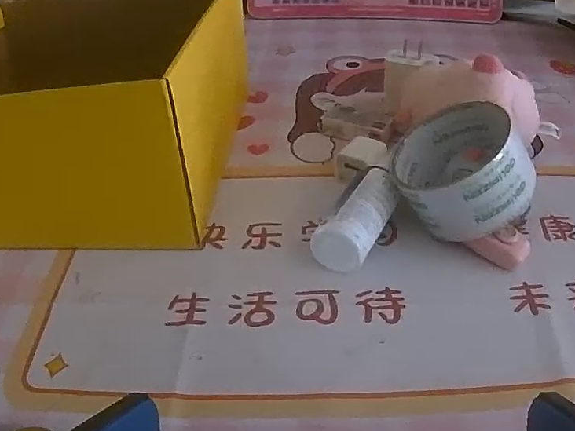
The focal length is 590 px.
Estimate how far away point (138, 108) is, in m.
0.295
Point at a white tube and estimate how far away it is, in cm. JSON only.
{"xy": [357, 224], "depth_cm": 33.6}
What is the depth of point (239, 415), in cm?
27.6
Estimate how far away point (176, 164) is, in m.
0.320
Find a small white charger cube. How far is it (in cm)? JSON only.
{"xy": [360, 157], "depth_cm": 39.7}
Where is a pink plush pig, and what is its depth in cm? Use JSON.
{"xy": [498, 90], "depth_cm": 38.3}
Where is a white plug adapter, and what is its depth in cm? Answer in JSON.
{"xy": [408, 63], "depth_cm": 46.0}
